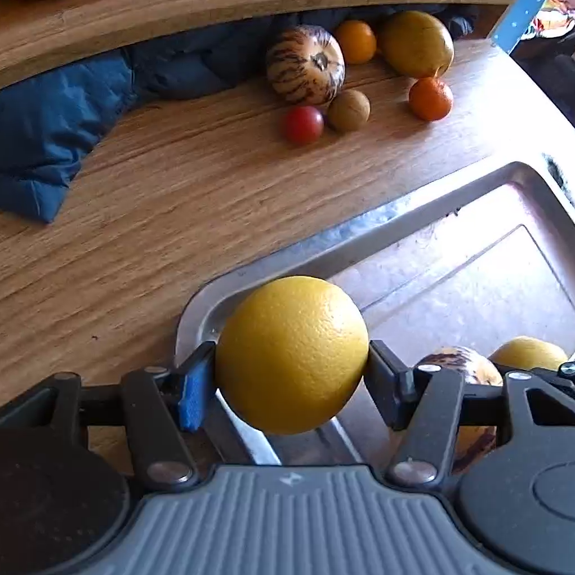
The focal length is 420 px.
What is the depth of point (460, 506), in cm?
5.0
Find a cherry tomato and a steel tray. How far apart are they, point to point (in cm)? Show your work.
Cherry tomato: at (302, 124), depth ≈ 23.9 cm
Steel tray: at (484, 257), depth ≈ 25.2 cm
Gap across the image ≈ 14.2 cm
Depth gap = 25.2 − 23.9 = 1.3 cm
Total distance = √(gap across the image² + depth gap²) = √(14.2² + 1.3²) = 14.3 cm
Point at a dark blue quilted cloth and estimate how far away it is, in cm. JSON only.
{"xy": [14, 150], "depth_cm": 16.9}
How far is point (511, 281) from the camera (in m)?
0.251
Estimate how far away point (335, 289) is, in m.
0.139
